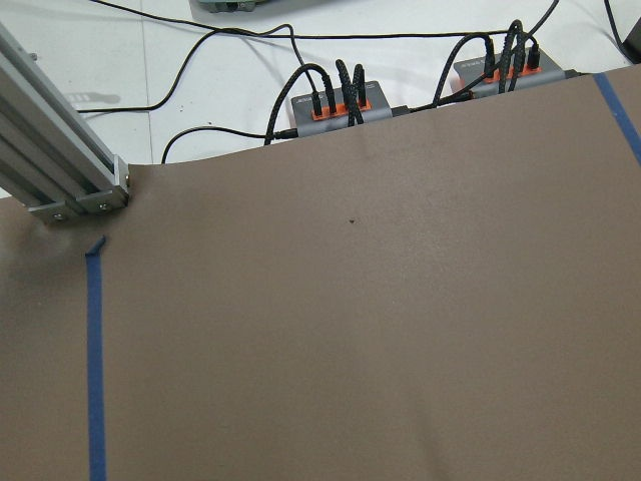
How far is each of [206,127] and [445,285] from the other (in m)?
0.314

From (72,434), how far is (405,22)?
1.689ft

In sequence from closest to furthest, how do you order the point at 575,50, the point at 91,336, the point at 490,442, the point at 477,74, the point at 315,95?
1. the point at 490,442
2. the point at 91,336
3. the point at 315,95
4. the point at 477,74
5. the point at 575,50

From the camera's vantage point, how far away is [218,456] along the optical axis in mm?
275

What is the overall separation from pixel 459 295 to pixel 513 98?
0.551 ft

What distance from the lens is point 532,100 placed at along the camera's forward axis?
359 millimetres

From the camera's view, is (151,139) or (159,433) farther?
(151,139)

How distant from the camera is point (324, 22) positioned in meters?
0.547

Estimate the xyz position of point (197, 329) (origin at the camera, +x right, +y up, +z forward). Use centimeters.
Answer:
(-8.2, -6.0, 30.6)

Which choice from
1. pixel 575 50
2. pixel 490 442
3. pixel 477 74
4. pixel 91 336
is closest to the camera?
pixel 490 442

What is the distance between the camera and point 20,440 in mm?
285

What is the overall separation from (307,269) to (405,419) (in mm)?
113

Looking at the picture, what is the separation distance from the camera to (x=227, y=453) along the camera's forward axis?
0.275 meters

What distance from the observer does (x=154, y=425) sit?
0.284 metres

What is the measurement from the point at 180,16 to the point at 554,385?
21.95 inches

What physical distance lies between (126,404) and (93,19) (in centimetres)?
50.0

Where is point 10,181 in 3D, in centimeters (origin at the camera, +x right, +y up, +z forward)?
(-19.6, 3.6, 29.1)

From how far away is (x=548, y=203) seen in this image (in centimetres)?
32.5

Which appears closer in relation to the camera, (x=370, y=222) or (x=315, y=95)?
(x=370, y=222)

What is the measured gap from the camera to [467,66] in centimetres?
48.3

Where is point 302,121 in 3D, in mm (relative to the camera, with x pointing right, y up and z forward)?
(-19, 116, 456)

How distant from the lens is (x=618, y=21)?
52.1 cm

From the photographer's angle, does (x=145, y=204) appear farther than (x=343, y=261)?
Yes
